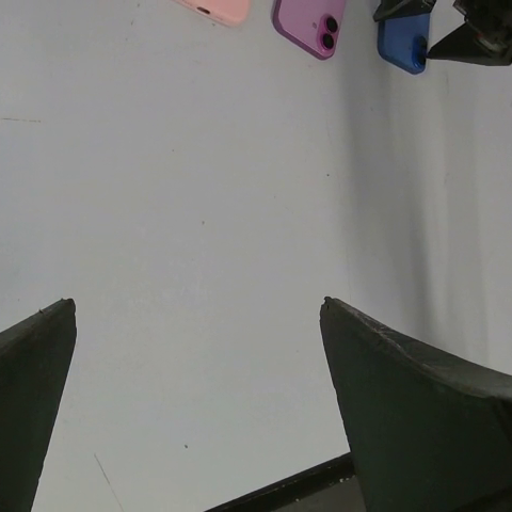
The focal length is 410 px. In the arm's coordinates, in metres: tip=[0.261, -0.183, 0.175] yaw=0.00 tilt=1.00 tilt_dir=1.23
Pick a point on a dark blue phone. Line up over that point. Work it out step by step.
Dark blue phone: pixel (402, 36)
Spot straight below the gripper: (93, 287)
Gap right in the image ≈ 0.322 m
Gap up in the image ≈ 0.257 m
Image right, in the arm's axes = (cos(yaw), sin(yaw)) = (cos(0.00), sin(0.00)) = (1.000, 0.000)
Image up, in the arm's axes = (-sin(yaw), cos(yaw)) = (0.000, 1.000)
Move = gap right × image right + gap up × image up = 0.322 × (1.000, 0.000) + 0.257 × (0.000, 1.000) = (0.322, 0.257) m
Goal = tip + move = (0.261, -0.183) + (0.322, 0.257) = (0.583, 0.074) m
Length of the move = √(0.322² + 0.257²) = 0.412 m
Already lined up (within 0.02 m)? 0.412 ≥ 0.02, so no
